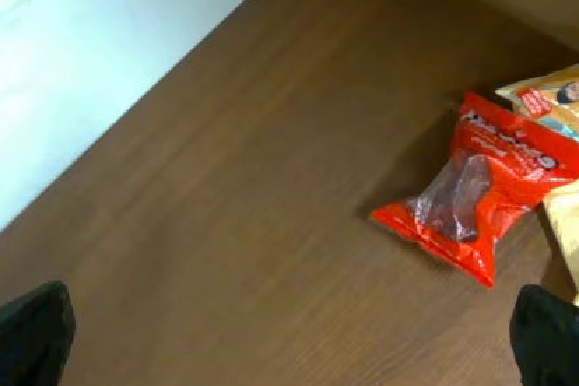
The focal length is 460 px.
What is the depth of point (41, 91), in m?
0.47
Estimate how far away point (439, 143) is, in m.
0.43
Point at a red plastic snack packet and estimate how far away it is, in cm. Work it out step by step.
Pixel: (537, 161)
Opposite edges: (430, 252), (534, 122)
Size in pixels = sqrt((534 - 430)**2 + (252 - 122)**2) = 166 px
Actual size ~ 13.5 cm
Distance from the camera = focal length * actual size / size in pixels = 460 * 13.5 / 166 = 37.4 cm
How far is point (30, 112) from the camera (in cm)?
47.5
